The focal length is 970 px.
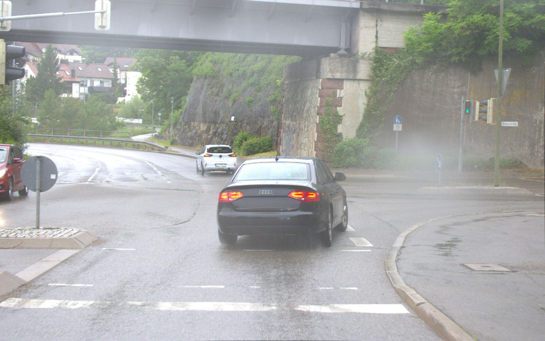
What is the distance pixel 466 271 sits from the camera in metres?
12.3

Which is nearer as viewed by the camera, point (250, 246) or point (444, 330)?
point (444, 330)

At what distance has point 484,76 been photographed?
4505 centimetres

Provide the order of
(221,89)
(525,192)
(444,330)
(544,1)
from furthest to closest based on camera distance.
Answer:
1. (221,89)
2. (544,1)
3. (525,192)
4. (444,330)

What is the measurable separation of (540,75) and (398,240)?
3015 cm

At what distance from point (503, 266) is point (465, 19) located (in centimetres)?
3410

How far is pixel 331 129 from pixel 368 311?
127 ft

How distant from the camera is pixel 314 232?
558 inches

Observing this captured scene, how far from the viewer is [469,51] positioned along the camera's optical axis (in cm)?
4490

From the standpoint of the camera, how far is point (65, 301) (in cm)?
955

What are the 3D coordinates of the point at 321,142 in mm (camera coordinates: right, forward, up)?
(2573, 49221, 1214)

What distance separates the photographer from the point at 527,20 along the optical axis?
139 feet

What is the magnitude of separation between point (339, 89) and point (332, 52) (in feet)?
15.9

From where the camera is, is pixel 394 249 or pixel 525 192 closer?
pixel 394 249

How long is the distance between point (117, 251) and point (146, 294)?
4.20m

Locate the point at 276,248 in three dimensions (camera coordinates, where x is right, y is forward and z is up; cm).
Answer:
(8, 1440, -119)

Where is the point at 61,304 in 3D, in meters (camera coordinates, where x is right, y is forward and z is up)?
(-2.03, 9.43, -1.32)

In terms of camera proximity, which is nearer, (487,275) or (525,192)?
(487,275)

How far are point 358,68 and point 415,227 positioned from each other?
29.6 m

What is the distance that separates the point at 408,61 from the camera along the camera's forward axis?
1859 inches

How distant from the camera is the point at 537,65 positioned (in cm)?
4420

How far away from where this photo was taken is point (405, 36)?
159ft

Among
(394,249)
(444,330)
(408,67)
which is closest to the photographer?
(444,330)
